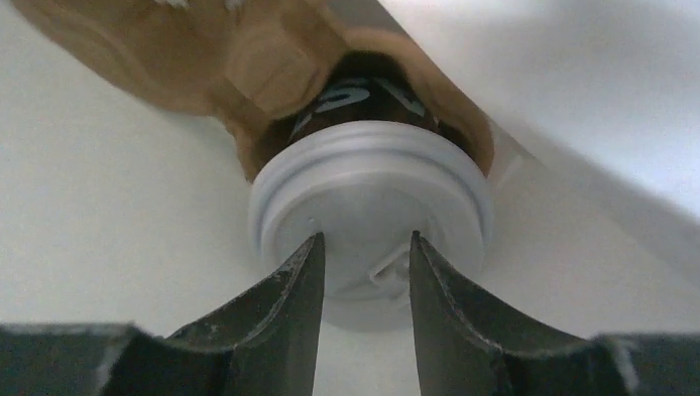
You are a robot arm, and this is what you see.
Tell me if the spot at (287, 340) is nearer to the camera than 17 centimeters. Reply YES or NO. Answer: YES
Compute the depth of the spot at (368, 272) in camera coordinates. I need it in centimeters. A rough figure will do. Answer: about 17 centimeters
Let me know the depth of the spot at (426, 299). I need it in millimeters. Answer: about 107 millimeters
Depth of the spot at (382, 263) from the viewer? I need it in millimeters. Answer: about 169 millimeters
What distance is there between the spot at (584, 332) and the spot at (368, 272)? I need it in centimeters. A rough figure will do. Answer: about 24 centimeters
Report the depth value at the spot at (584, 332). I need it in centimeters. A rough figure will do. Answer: about 33 centimeters
